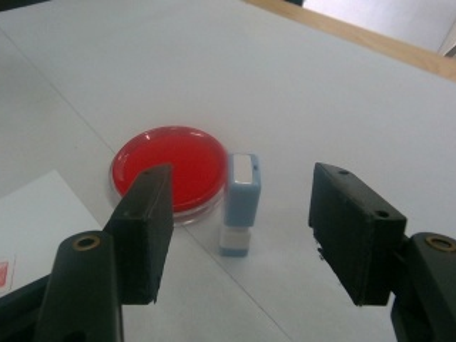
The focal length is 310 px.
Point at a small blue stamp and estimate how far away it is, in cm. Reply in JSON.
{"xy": [241, 204], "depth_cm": 14.1}
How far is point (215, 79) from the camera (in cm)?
30.3
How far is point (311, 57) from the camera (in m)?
0.333
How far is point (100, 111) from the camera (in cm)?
26.8
